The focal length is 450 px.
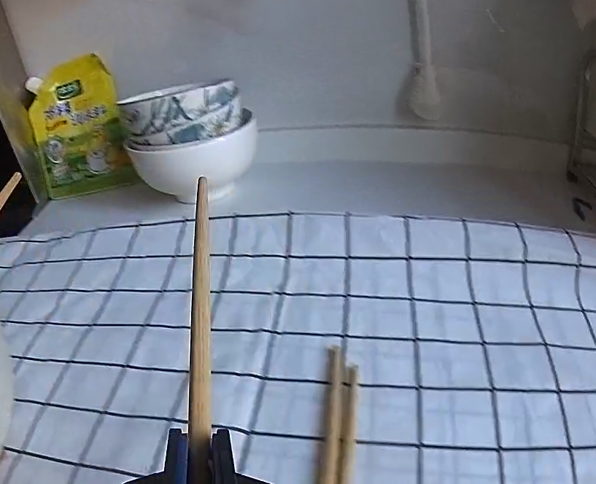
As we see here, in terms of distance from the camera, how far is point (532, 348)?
10.50 inches

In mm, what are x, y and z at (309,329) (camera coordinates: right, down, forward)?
(8, 57, 294)

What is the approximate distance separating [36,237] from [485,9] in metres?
0.55

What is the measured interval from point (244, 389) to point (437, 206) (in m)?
0.27

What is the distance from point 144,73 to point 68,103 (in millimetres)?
108

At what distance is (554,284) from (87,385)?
0.35m

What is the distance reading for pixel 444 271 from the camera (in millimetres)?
329

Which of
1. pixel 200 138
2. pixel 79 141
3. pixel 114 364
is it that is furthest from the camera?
pixel 79 141

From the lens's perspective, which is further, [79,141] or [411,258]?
[79,141]

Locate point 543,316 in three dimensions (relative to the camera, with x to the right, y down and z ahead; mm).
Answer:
(181, 42, 290)

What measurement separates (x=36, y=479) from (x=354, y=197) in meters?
0.37

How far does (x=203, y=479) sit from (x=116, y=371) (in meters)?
0.20

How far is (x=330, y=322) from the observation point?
0.979ft

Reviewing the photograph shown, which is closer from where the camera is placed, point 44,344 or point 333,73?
point 44,344

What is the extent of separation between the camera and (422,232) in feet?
1.12

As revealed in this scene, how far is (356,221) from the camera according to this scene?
0.35 metres

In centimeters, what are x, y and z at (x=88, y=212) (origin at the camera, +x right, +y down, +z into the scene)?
(-24.1, -4.2, 48.6)

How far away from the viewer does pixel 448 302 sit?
1.013 feet

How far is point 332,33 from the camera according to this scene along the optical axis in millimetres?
453

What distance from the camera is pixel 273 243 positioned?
14.26 inches

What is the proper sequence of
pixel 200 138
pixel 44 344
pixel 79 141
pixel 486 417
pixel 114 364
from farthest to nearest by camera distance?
pixel 79 141 → pixel 200 138 → pixel 44 344 → pixel 114 364 → pixel 486 417

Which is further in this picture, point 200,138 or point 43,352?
point 200,138

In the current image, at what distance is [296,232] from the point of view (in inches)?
14.28
